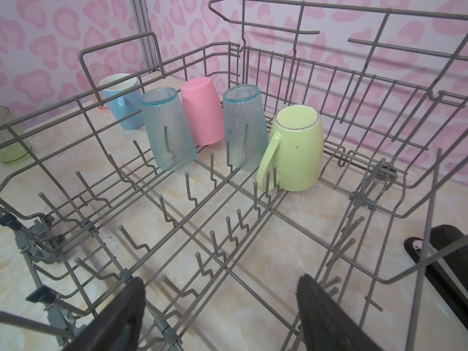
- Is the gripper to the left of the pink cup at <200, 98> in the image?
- no
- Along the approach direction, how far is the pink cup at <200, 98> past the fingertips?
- 318mm
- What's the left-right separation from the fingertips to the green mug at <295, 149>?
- right 108mm
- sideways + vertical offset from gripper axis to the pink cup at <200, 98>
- left 30mm; up 41mm
